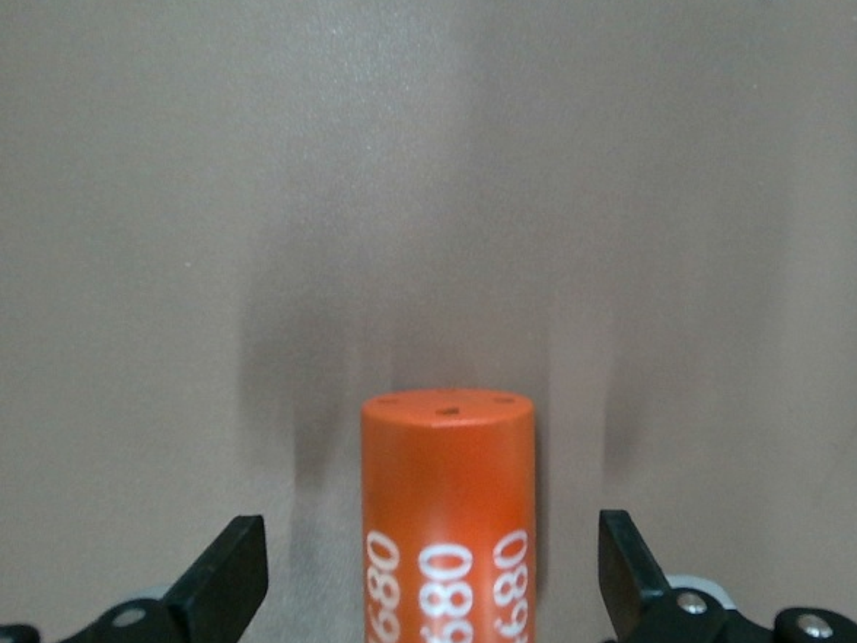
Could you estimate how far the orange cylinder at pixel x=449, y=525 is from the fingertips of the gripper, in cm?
It's 3.7 cm.

